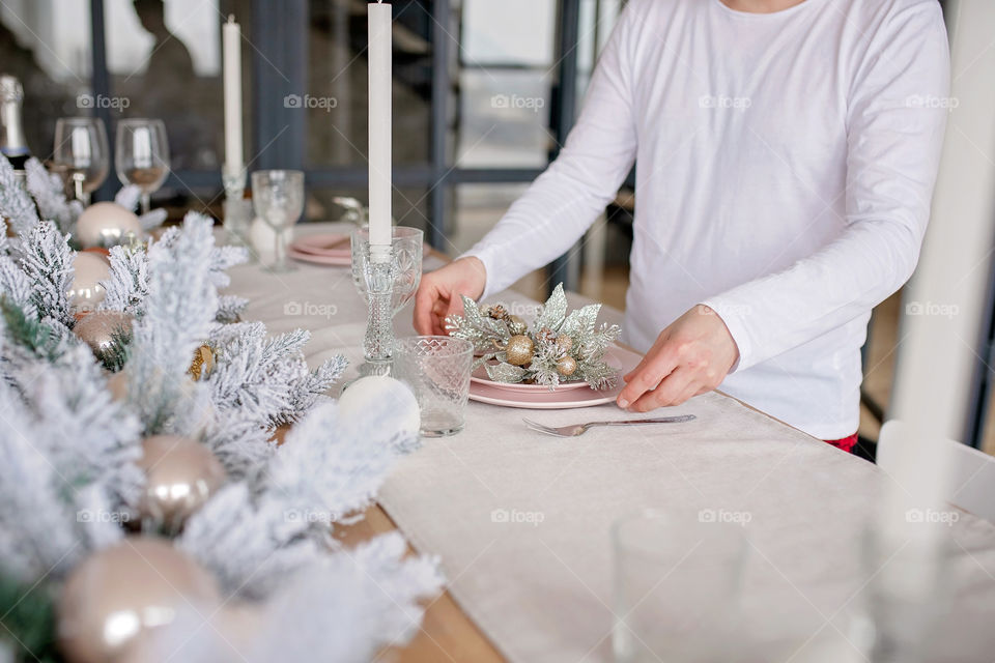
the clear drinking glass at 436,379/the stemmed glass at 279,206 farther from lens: the stemmed glass
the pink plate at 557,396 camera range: 1.53m
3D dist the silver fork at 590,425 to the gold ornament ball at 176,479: 0.52m
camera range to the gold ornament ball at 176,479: 1.06m
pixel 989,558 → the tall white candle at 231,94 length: 1.53m
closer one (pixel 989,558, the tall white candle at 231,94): pixel 989,558
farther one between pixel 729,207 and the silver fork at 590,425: pixel 729,207
